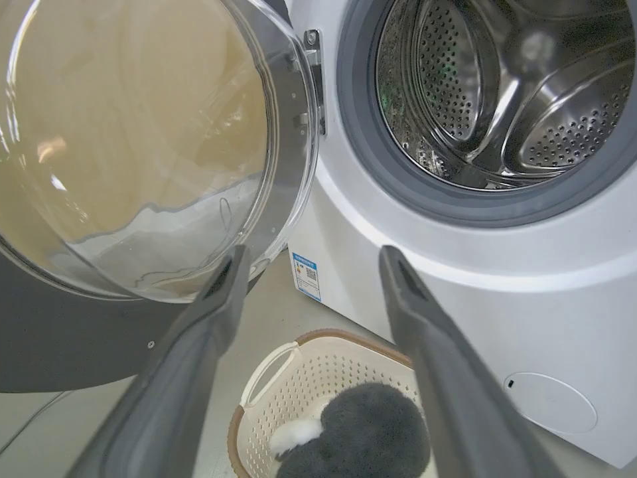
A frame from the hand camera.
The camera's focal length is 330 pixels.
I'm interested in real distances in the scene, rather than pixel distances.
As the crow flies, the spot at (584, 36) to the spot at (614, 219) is 16.1 inches.
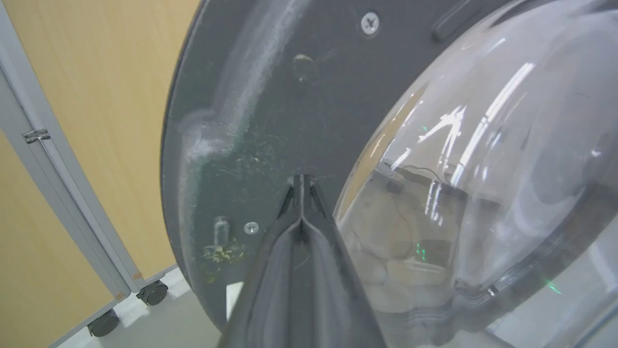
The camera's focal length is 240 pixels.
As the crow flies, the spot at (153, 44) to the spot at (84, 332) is 31.6 inches.
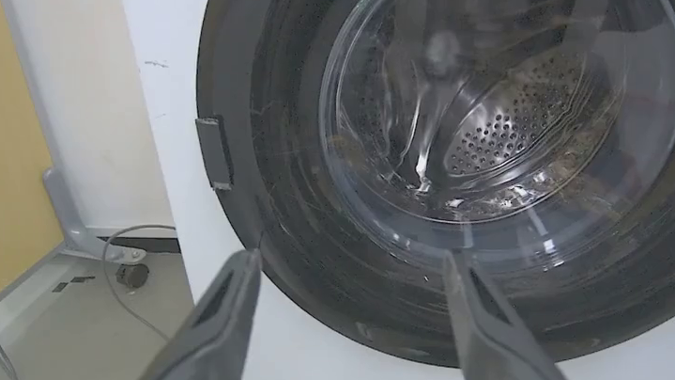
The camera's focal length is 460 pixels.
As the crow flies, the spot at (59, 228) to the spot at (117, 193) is 5.7 inches.
